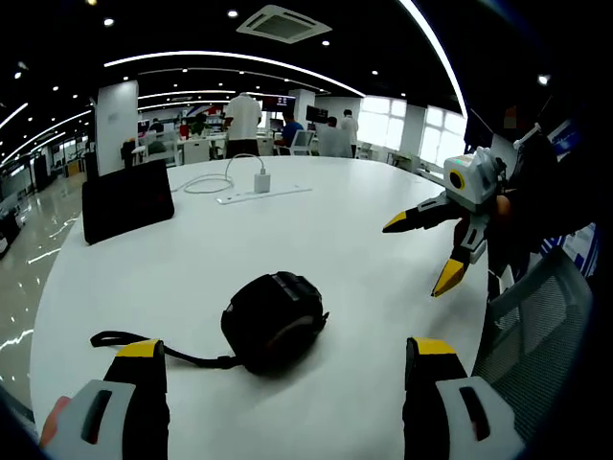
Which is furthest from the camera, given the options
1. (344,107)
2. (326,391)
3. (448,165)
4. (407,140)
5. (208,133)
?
(344,107)

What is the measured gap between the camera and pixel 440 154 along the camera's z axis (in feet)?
12.93

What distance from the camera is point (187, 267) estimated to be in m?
0.27

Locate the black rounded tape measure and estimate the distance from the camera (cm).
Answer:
[275, 319], 13.2 cm

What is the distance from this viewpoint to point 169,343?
0.17m

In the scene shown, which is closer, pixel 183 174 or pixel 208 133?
pixel 183 174

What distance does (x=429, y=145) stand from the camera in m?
4.11

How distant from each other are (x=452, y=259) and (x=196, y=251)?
1.183ft

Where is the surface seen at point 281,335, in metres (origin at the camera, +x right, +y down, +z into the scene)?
(-0.009, 0.068, 0.139)

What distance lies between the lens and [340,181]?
30.32 inches

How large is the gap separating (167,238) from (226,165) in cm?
63.4

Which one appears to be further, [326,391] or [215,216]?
[215,216]

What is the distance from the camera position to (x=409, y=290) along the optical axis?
0.886 ft

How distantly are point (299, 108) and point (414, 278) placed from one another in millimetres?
6999

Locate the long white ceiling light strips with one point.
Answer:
(240, 56)

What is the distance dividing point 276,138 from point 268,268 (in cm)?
387.8

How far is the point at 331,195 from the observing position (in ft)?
1.95

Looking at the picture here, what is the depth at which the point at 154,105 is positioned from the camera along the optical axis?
13.814 ft

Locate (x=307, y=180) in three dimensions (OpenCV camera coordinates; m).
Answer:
(0.051, -0.230, 0.718)
